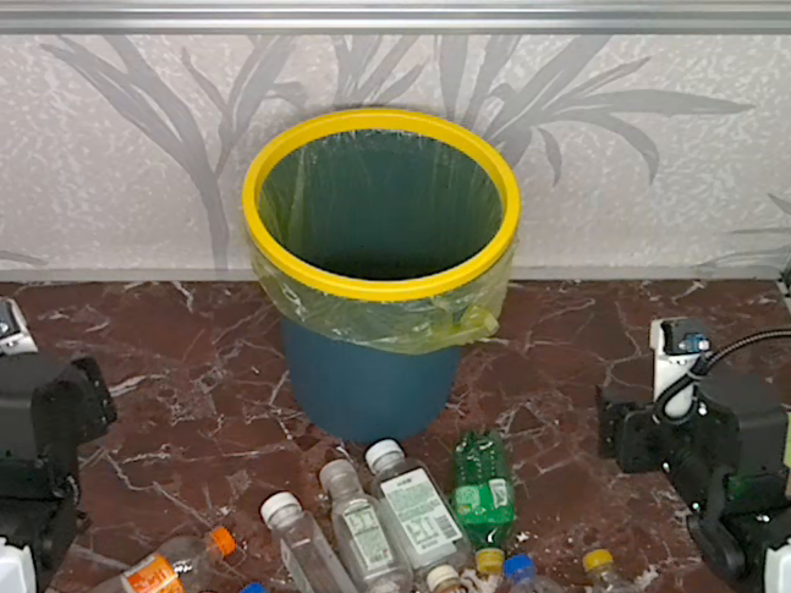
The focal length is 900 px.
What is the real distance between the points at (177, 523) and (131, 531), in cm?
5.1
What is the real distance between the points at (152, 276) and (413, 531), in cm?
55.2
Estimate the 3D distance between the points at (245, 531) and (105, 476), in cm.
18.5
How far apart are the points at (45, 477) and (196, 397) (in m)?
0.468
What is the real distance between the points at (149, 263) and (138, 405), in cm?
25.8
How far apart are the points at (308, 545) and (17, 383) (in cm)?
42.7
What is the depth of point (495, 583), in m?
0.954
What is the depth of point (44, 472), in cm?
64.8
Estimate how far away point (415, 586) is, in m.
0.936
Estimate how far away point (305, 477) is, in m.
1.038
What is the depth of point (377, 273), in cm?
83.0
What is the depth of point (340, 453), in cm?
106.1
